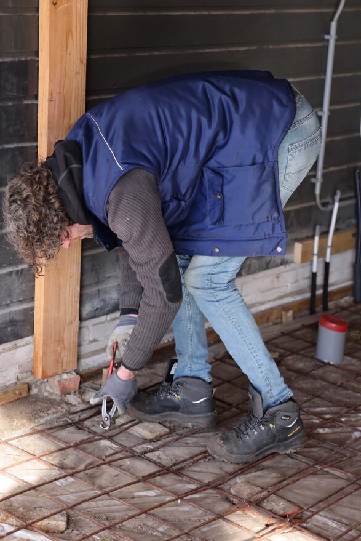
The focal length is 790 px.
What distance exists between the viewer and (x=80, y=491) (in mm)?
2457

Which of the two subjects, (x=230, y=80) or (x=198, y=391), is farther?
(x=198, y=391)

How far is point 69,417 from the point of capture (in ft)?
9.55

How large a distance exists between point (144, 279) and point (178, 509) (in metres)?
0.73

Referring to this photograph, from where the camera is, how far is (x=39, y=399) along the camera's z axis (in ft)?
9.87

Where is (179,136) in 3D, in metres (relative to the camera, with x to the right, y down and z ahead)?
(0.00, -0.39, 2.27)

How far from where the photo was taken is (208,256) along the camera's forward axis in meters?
2.56

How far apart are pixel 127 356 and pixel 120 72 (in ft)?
3.74

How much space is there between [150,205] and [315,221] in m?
2.03

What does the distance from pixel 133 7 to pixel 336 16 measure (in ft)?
3.89

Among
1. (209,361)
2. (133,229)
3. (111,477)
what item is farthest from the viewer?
(209,361)

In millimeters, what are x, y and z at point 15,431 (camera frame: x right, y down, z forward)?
(-586, 572, 2794)

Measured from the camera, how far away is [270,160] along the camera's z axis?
243 centimetres

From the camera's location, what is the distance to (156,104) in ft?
7.42

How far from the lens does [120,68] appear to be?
291 centimetres

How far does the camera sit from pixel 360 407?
3.10 m

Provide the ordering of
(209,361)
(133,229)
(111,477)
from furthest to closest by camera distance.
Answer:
(209,361), (111,477), (133,229)

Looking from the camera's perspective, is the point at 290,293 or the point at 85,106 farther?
the point at 290,293

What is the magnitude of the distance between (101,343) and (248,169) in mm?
1155

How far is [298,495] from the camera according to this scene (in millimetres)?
2494

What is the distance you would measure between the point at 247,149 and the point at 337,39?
163 centimetres

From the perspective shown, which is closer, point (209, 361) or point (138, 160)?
point (138, 160)

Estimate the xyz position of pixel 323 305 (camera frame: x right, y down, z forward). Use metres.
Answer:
(0.74, 0.18, 4.08)
